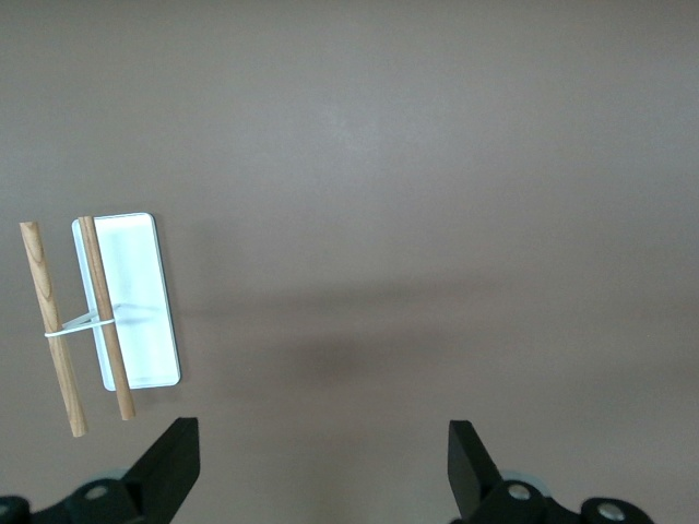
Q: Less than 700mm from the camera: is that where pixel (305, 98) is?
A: Yes
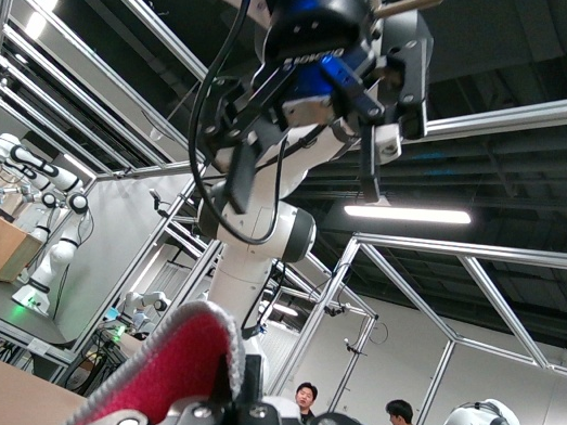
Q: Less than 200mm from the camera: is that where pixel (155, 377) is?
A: Yes
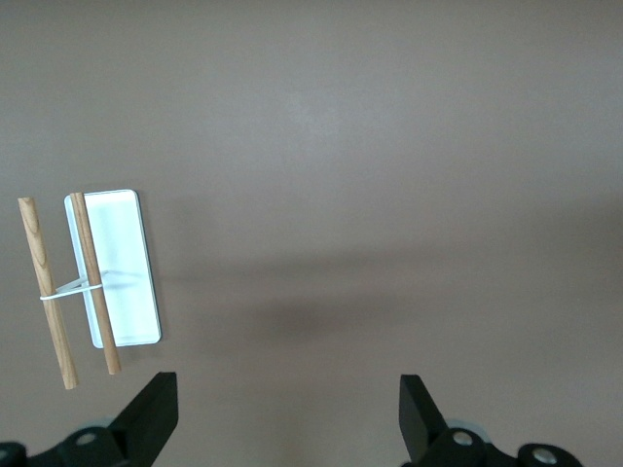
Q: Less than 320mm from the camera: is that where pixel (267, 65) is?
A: No
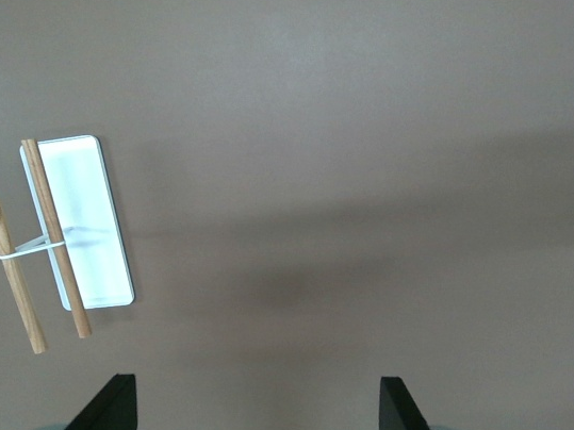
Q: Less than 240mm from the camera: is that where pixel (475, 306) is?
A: No
